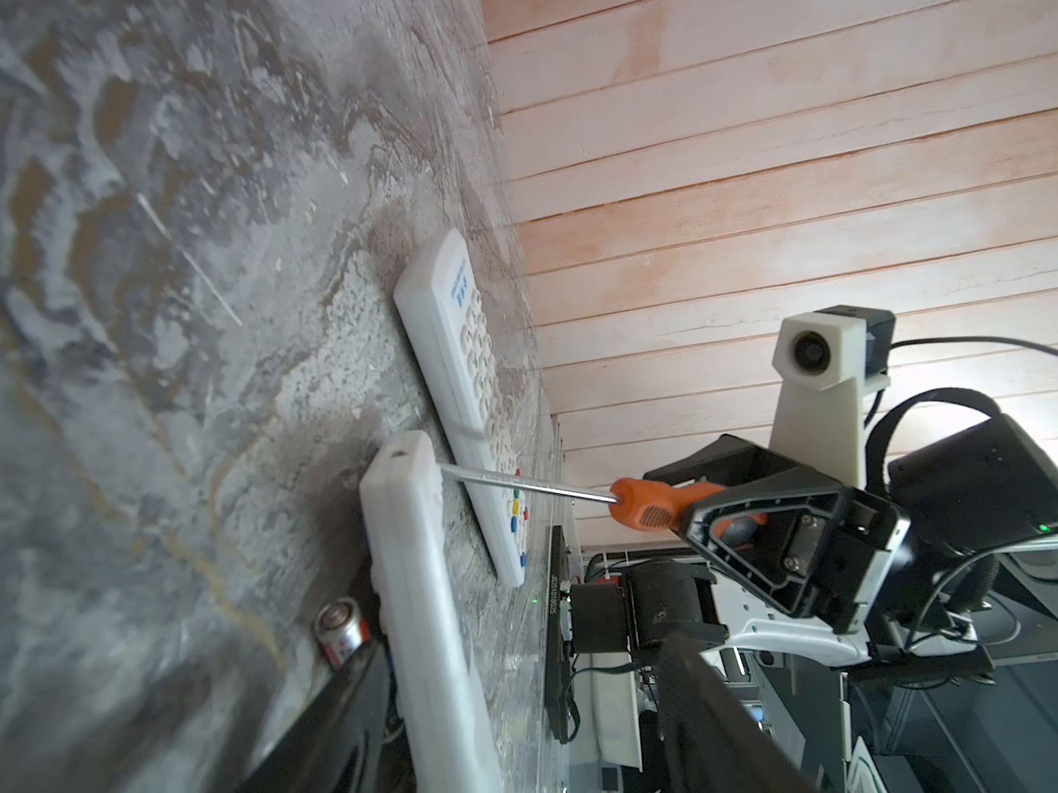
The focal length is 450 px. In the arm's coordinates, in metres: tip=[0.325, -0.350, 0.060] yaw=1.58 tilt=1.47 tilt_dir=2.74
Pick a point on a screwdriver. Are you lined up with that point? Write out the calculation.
Screwdriver: pixel (648, 504)
Going straight down, the gripper lands at: (313, 680)
Offset right in the image ~ 0.083 m
Offset up in the image ~ 0.071 m
Image right, in the arm's axes = (cos(yaw), sin(yaw)) = (cos(1.58), sin(1.58)) = (-0.009, 1.000)
Image up, in the arm's axes = (-sin(yaw), cos(yaw)) = (-1.000, -0.009)
Move = offset right * image right + offset up * image up = 0.083 * (-0.009, 1.000) + 0.071 * (-1.000, -0.009) = (-0.072, 0.082) m
Goal = tip + move = (0.325, -0.350) + (-0.072, 0.082) = (0.253, -0.268) m
Length of the move = sqrt((-0.072)**2 + 0.082**2) = 0.109 m
Lined up (within 0.02 m)? 0.109 >= 0.02, so no
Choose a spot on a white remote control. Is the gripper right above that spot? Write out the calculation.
White remote control: pixel (438, 680)
Going straight down, the gripper lands at: (313, 680)
Offset right in the image ~ 0.014 m
Offset up in the image ~ 0.001 m
Image right, in the arm's axes = (cos(yaw), sin(yaw)) = (cos(1.58), sin(1.58)) = (-0.009, 1.000)
Image up, in the arm's axes = (-sin(yaw), cos(yaw)) = (-1.000, -0.009)
Move = offset right * image right + offset up * image up = 0.014 * (-0.009, 1.000) + 0.001 * (-1.000, -0.009) = (-0.001, 0.014) m
Goal = tip + move = (0.325, -0.350) + (-0.001, 0.014) = (0.324, -0.336) m
Length of the move = sqrt((-0.001)**2 + 0.014**2) = 0.014 m
Lined up (within 0.02 m)? 0.014 < 0.02, so yes
